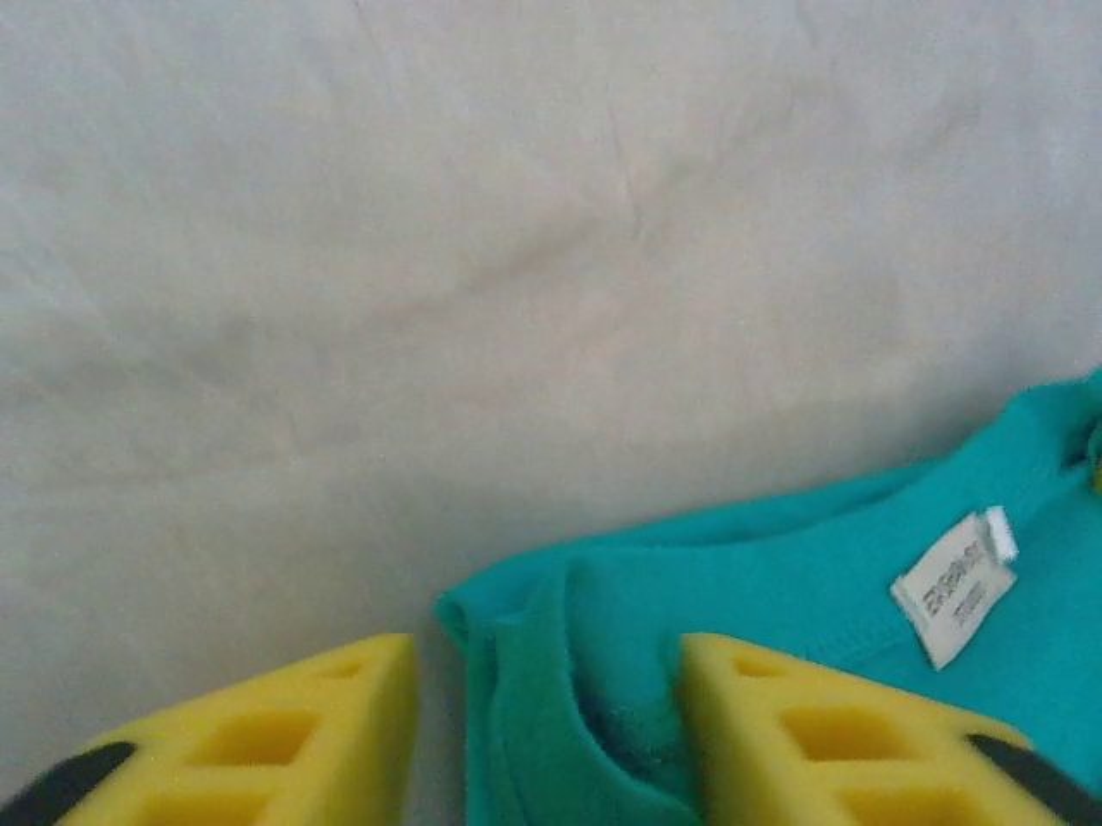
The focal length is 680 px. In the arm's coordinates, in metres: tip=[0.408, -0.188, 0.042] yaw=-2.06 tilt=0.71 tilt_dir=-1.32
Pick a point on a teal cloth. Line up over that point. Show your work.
Teal cloth: at (569, 628)
Spot straight below the gripper: (546, 670)
Error right in the image ≈ 0.000 m
Error up in the image ≈ 0.007 m
Image right, in the arm's axes = (cos(yaw), sin(yaw)) = (cos(-2.06), sin(-2.06)) = (-0.470, -0.883)
Image up, in the arm's axes = (-sin(yaw), cos(yaw)) = (0.883, -0.470)
Move = error right · image right + error up · image up = 0.000 · (-0.470, -0.883) + 0.007 · (0.883, -0.470) = (0.006, -0.003) m
Target = tip + move = (0.408, -0.188) + (0.006, -0.003) = (0.414, -0.191) m
Distance to move = √(0.006² + (-0.003)²) = 0.007 m
Lined up already (within 0.02 m)? 0.007 < 0.02, so yes
